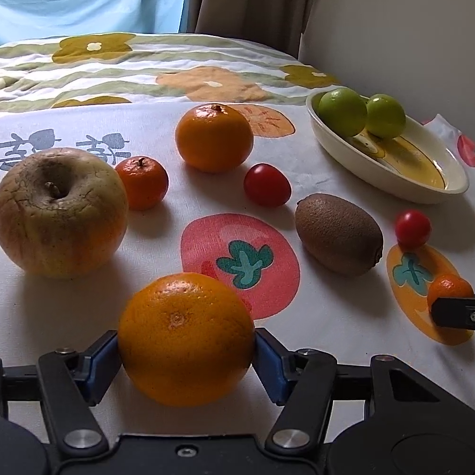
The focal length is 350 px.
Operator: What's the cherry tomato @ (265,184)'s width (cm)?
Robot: 3.5 cm
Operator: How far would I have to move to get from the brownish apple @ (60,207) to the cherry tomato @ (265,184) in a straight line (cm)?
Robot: 14.7 cm
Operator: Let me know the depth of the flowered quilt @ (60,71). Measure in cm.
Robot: 86.9 cm
